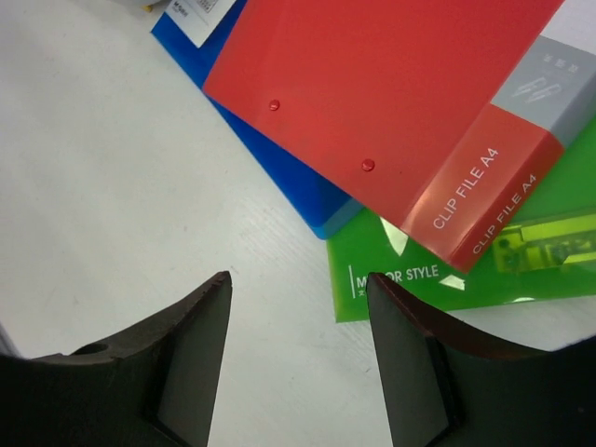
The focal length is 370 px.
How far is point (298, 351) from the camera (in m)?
0.273
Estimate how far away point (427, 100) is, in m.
0.218
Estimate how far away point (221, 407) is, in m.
0.302
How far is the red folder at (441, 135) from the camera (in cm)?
22.7
